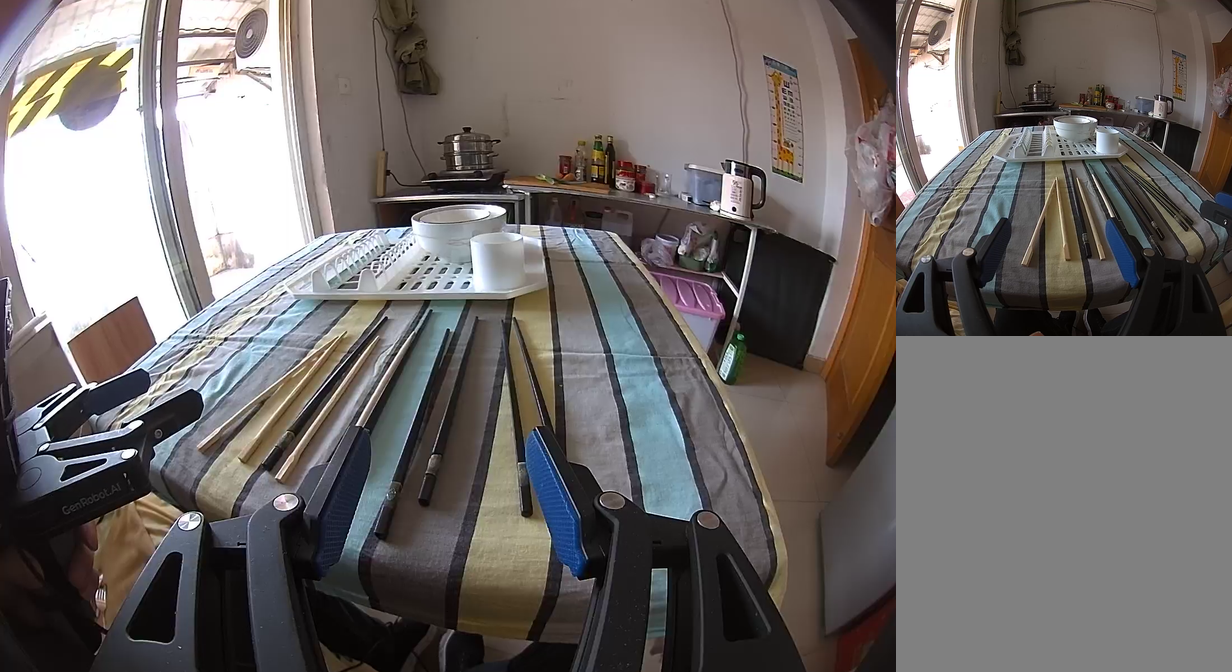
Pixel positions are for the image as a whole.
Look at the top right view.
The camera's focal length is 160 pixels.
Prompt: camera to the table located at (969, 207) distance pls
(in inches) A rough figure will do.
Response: around 10 inches

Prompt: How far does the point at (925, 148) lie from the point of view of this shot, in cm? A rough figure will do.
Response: around 209 centimeters

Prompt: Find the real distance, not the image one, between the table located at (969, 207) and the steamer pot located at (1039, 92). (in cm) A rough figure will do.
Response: around 145 centimeters

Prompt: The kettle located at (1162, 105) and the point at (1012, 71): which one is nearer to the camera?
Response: the kettle located at (1162, 105)

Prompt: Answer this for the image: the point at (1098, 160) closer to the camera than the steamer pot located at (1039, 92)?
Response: yep

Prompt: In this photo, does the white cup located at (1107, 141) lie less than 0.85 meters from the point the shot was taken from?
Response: yep

